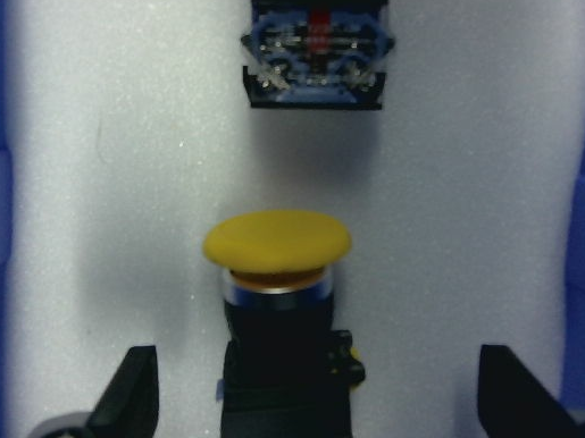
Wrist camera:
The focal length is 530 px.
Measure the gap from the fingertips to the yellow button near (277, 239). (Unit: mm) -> 46mm
